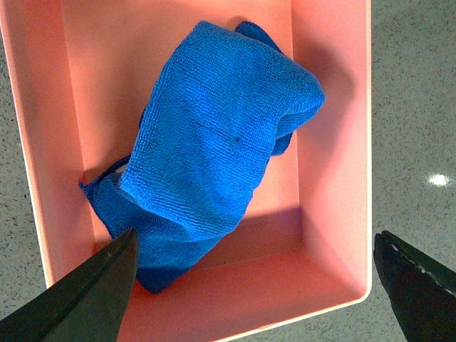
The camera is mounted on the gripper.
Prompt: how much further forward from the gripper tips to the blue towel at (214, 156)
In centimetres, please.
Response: around 11.0 cm

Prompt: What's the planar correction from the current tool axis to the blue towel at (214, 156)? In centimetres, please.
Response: 1.9 cm left, 2.2 cm down

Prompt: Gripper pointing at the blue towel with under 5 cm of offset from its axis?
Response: yes

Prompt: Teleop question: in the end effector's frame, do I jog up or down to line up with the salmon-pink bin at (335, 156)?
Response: down

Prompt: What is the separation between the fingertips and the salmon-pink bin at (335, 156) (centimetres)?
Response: around 18.6 cm

